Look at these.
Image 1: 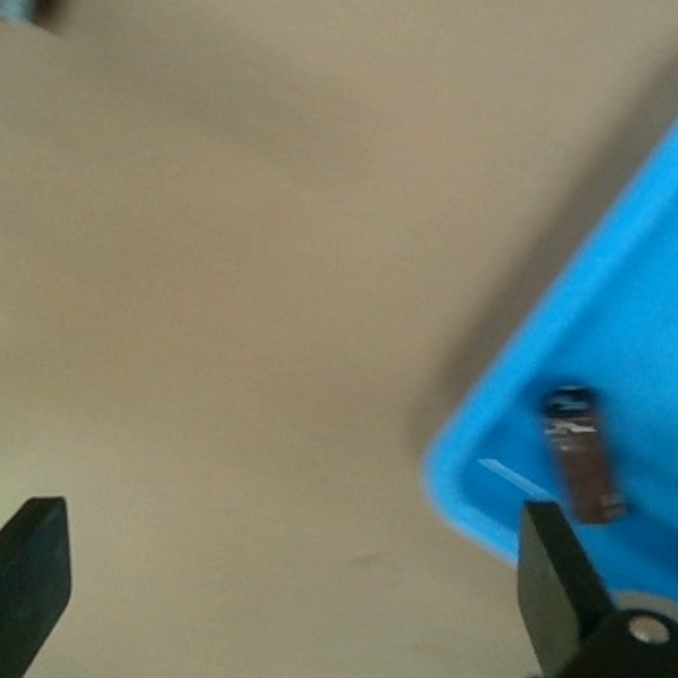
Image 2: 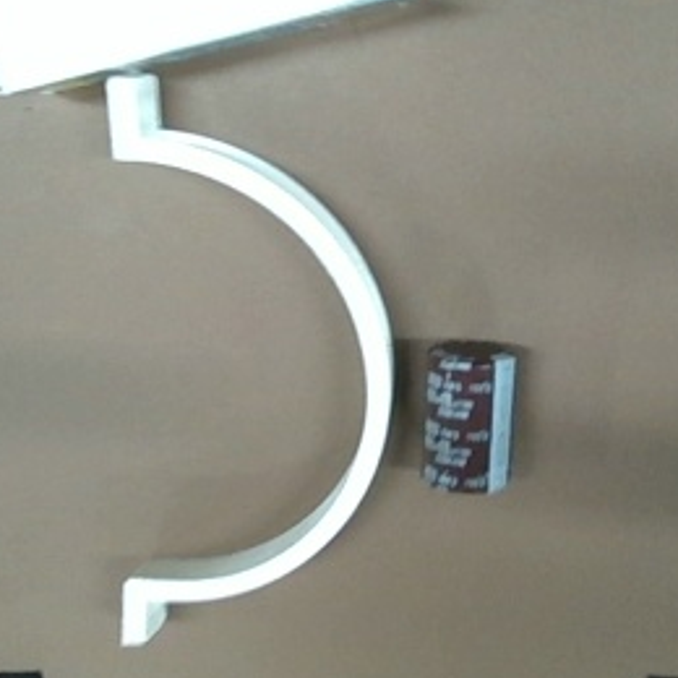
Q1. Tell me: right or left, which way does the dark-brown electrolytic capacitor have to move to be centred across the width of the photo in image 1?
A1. Left.

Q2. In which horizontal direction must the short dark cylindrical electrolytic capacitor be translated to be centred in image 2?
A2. Left.

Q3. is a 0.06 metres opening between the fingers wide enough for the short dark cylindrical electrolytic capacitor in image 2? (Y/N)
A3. Y.

